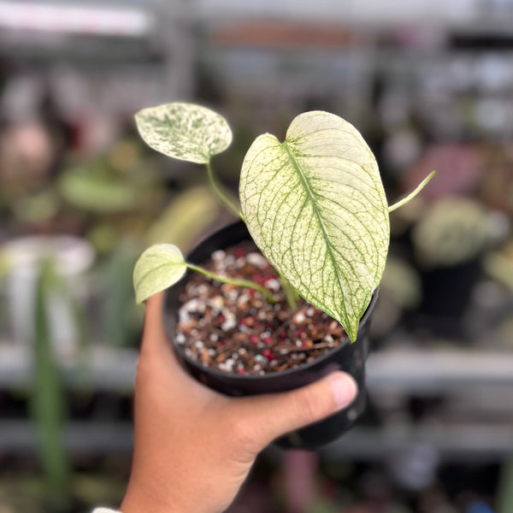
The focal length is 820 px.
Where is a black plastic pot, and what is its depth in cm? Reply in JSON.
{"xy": [286, 377], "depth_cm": 42.9}
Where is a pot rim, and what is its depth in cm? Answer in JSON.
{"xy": [265, 375], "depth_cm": 42.5}
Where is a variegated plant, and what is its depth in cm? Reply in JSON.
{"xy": [287, 206], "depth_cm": 36.2}
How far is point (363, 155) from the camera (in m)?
0.36
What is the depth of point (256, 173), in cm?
36.7
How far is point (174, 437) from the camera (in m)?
0.46
